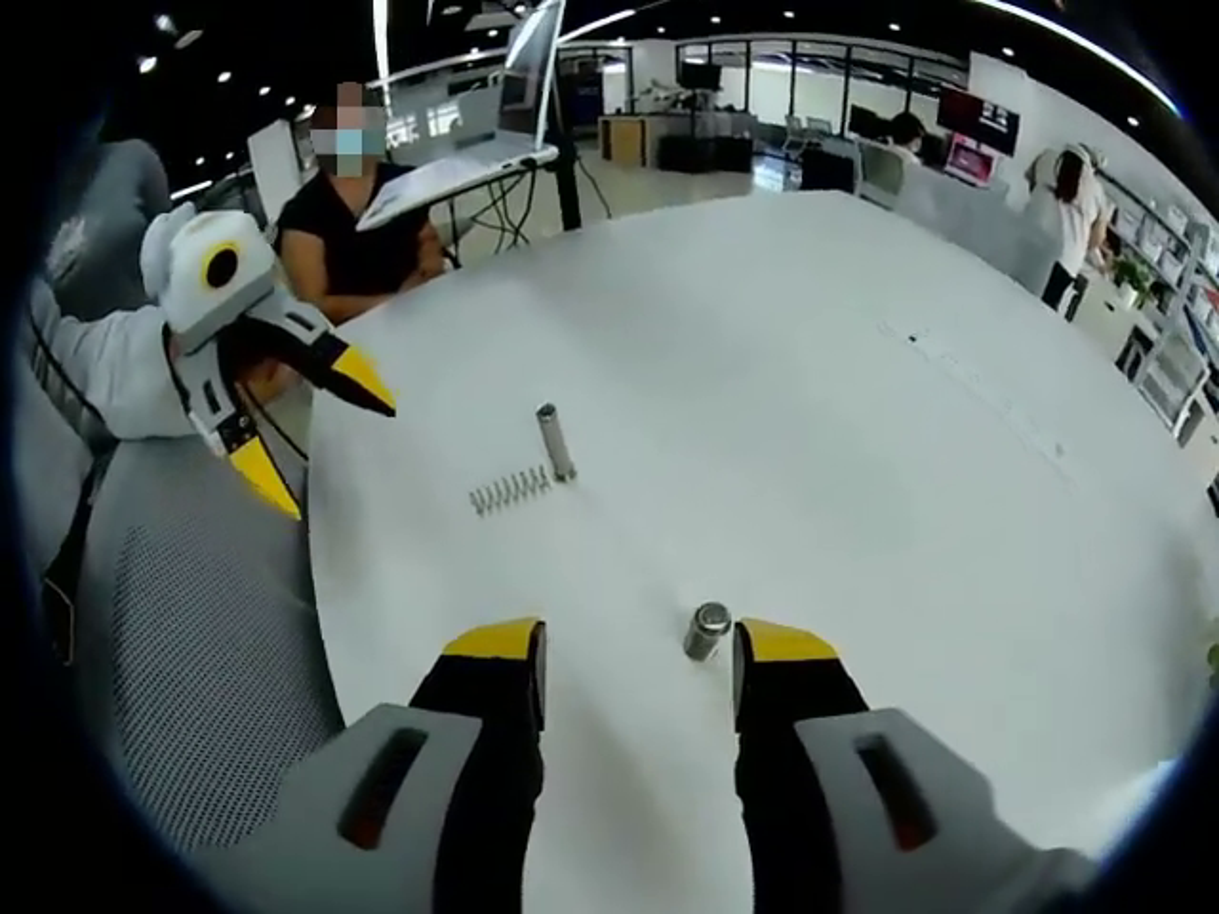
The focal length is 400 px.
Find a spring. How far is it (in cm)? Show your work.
Location: (526, 484)
Edges: (471, 504), (548, 475)
Apparent size = sqrt((548 - 471)^2 + (504 - 475)^2) = 82 px
Real size: about 5.5 cm
Distance = focal length * real size / apparent size = 400 * 5.5 / 82 = 26.8 cm
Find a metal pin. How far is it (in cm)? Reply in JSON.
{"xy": [713, 619], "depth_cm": 14.6}
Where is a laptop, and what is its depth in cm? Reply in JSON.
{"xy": [515, 143], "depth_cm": 44.8}
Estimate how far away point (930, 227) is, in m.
0.673
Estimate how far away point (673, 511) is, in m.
0.239
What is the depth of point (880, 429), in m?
0.269
